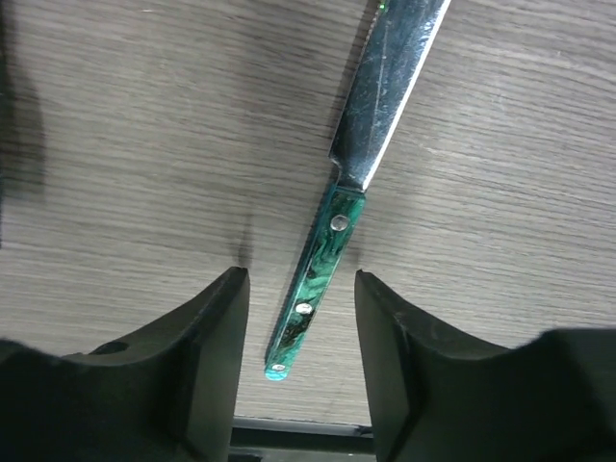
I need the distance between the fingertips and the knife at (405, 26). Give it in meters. The gap is 0.093 m.
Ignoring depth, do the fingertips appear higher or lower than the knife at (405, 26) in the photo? The fingertips are lower in the photo.
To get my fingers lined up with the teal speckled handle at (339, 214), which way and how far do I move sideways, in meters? Looks like 0.014 m to the right.
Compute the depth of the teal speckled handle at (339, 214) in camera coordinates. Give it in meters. Looks like 0.135 m.
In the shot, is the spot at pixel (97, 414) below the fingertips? Yes.
